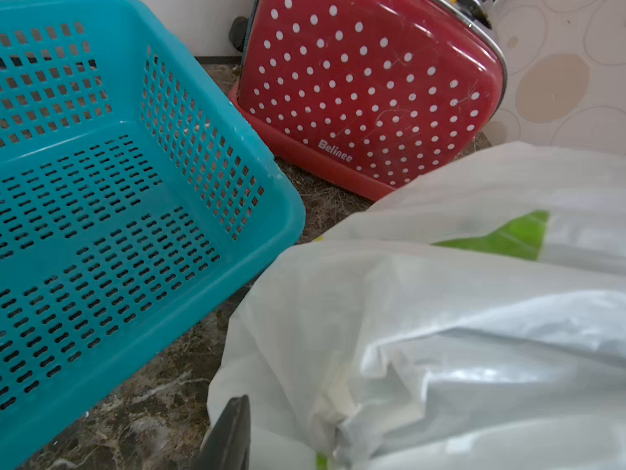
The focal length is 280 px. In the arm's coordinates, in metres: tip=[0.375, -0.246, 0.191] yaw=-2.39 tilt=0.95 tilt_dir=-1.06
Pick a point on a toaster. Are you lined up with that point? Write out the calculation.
Toaster: at (367, 95)
Spot straight below the gripper: (226, 401)
Error right in the image ~ 0.093 m
Error up in the image ~ 0.248 m
Image right, in the arm's axes = (cos(yaw), sin(yaw)) = (cos(-2.39), sin(-2.39)) = (-0.731, -0.683)
Image up, in the arm's axes = (-sin(yaw), cos(yaw)) = (0.683, -0.731)
Move = error right * image right + error up * image up = 0.093 * (-0.731, -0.683) + 0.248 * (0.683, -0.731) = (0.101, -0.245) m
New position = tip + move = (0.375, -0.246) + (0.101, -0.245) = (0.476, -0.491) m
Distance to move = sqrt(0.101**2 + (-0.245)**2) = 0.265 m
Lined up (within 0.02 m)? 0.265 >= 0.02, so no
